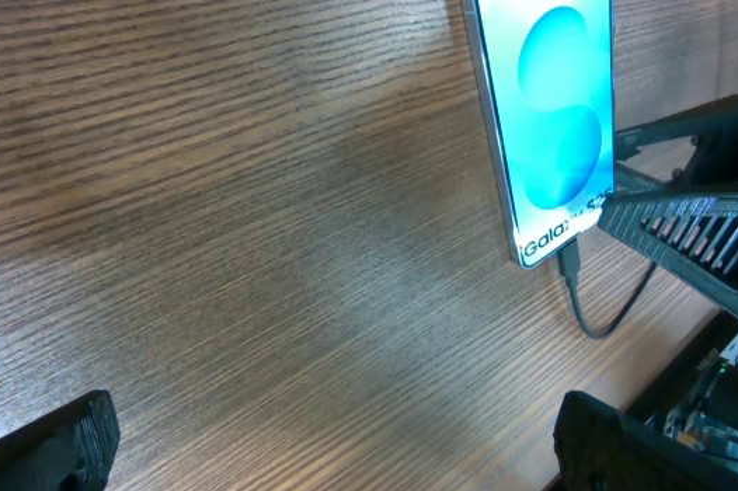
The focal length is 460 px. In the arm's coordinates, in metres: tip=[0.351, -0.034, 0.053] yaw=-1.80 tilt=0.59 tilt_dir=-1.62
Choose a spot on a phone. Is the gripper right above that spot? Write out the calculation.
Phone: at (539, 39)
Going straight down, the gripper lands at: (224, 294)
Error right in the picture: about 0.137 m
Error up in the picture: about 0.083 m
Picture right, in the arm's axes = (cos(yaw), sin(yaw)) = (cos(-1.80), sin(-1.80)) = (-0.227, -0.974)
Picture up, in the arm's axes = (-sin(yaw), cos(yaw)) = (0.974, -0.227)
Move = error right * picture right + error up * picture up = 0.137 * (-0.227, -0.974) + 0.083 * (0.974, -0.227) = (0.050, -0.152) m
New position = tip + move = (0.351, -0.034) + (0.050, -0.152) = (0.401, -0.186) m
Length of the move = sqrt(0.050^2 + (-0.152)^2) = 0.160 m
Lined up (within 0.02 m)? 0.160 >= 0.02, so no
